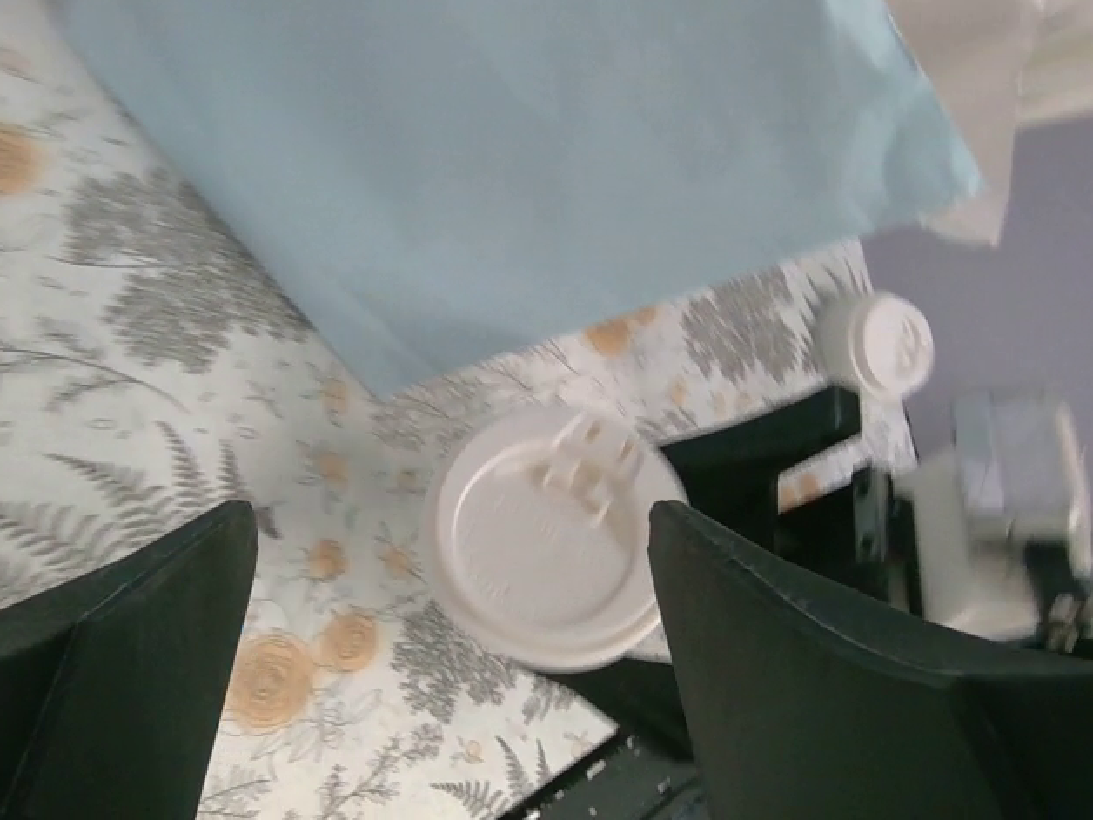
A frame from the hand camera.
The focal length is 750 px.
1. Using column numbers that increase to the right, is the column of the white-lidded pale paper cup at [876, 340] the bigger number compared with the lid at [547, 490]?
Yes
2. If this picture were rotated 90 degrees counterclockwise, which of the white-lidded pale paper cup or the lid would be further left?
The white-lidded pale paper cup
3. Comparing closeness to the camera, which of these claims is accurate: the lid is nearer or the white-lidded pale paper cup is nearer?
The lid is nearer
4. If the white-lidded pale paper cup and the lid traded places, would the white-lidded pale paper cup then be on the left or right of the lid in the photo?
Left
